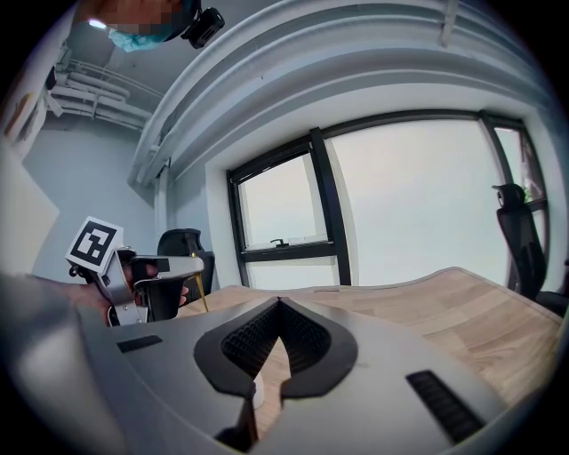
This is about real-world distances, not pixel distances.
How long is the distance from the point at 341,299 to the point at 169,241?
35.56 inches

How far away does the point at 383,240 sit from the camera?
2.500 ft

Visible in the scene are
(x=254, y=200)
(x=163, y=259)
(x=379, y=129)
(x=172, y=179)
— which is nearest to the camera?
(x=163, y=259)

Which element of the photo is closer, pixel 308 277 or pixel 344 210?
pixel 344 210

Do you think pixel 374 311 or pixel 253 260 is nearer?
pixel 374 311

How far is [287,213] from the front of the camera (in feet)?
3.442

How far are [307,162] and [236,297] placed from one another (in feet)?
3.356

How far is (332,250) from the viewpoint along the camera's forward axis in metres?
0.853

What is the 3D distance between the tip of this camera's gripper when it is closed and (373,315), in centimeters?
40.5

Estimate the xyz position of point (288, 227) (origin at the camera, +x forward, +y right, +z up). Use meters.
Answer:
(1.051, 0.035, 0.015)

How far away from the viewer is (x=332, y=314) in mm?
76

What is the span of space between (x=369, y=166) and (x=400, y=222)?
427mm

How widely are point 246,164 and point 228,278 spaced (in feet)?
3.336

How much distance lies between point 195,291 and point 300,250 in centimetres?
79.3

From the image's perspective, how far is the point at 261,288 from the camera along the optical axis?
115.8cm

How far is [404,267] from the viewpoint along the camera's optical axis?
0.694 metres

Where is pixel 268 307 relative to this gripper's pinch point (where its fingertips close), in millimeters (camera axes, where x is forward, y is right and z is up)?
(-16, -5, -5)

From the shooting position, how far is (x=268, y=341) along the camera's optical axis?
0.284 ft

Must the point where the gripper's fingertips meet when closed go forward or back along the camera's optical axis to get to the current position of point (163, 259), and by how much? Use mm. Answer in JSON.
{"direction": "forward", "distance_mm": 36}

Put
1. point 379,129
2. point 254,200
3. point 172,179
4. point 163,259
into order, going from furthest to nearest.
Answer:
1. point 172,179
2. point 254,200
3. point 379,129
4. point 163,259

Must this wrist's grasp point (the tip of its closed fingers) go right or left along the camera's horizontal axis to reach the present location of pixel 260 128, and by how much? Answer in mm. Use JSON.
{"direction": "left", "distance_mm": 152}

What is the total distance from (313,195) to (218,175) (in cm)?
87.3

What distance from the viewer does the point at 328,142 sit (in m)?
0.889

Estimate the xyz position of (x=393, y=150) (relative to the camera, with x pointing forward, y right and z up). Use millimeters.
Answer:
(696, 752, 540)

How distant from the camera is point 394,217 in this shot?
2.383ft

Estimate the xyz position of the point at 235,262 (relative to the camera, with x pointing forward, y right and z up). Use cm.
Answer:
(112.9, -43.0, -29.7)
